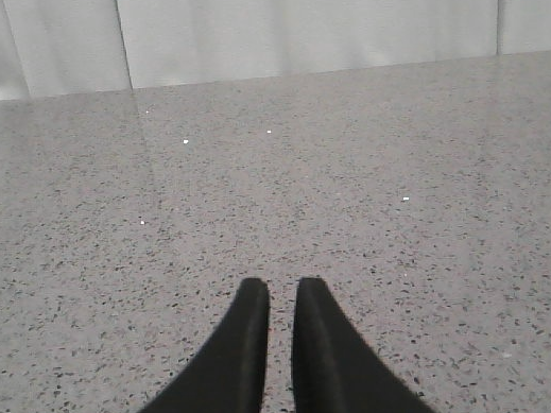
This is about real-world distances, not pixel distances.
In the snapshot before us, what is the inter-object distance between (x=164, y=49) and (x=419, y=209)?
15.69 inches

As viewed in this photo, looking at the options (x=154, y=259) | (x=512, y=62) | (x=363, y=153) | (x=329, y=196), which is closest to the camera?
(x=154, y=259)

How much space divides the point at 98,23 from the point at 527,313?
0.531 metres

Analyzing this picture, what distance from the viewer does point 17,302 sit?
271mm

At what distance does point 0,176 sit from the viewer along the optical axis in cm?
41.4

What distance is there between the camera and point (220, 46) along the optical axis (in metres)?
0.598

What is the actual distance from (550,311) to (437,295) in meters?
0.046

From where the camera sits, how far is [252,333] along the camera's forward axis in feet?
0.291

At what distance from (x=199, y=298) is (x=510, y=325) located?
0.461 feet

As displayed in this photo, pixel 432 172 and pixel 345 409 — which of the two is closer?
pixel 345 409

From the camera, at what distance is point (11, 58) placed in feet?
1.970

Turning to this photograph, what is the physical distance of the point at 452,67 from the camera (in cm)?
57.9

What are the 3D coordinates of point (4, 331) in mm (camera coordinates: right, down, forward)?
(-125, 57, 251)

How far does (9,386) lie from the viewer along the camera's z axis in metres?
0.222

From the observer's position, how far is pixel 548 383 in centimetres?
19.9

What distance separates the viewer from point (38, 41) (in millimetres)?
588

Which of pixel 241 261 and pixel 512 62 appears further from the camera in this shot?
pixel 512 62

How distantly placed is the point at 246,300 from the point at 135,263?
20.4cm

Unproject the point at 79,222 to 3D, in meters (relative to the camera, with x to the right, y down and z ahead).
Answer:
(-0.125, 0.010, 0.337)

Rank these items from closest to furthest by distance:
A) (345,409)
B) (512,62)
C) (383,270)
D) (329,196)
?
(345,409) → (383,270) → (329,196) → (512,62)

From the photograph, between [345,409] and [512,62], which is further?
[512,62]

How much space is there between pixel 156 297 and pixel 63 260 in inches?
2.85

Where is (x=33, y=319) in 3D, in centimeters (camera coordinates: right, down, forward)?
(-11.5, 5.3, 25.8)
